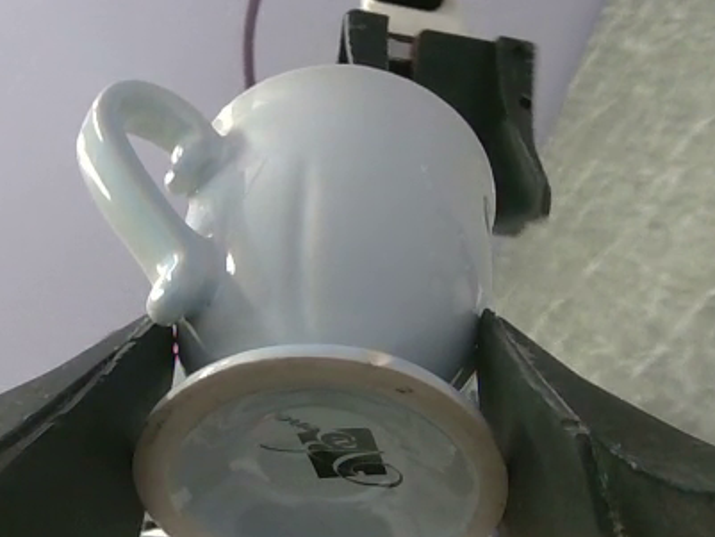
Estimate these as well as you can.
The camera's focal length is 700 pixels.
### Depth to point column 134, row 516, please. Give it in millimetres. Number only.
122

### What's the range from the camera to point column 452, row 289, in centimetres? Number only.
14.0

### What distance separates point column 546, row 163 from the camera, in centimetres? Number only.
85.4

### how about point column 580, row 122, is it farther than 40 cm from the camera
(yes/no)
Yes

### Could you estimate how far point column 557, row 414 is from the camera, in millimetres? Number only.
90

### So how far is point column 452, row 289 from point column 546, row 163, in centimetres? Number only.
75.7

